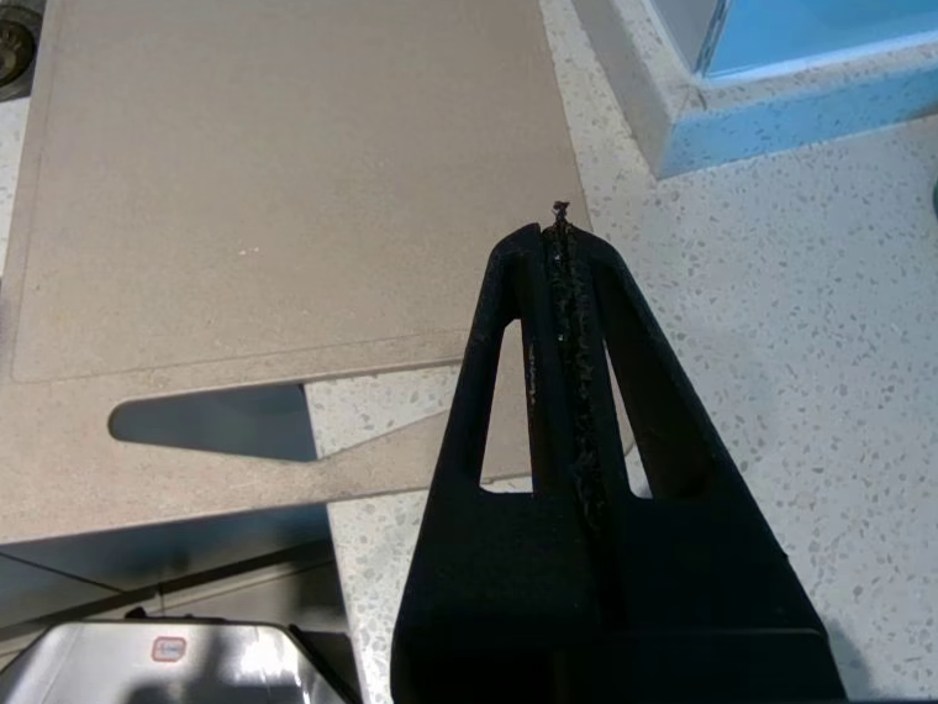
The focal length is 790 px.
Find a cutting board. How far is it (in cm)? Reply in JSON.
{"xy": [277, 115], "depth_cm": 36.4}
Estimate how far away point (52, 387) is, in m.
0.31
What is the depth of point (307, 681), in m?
0.84
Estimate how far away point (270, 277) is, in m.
0.33
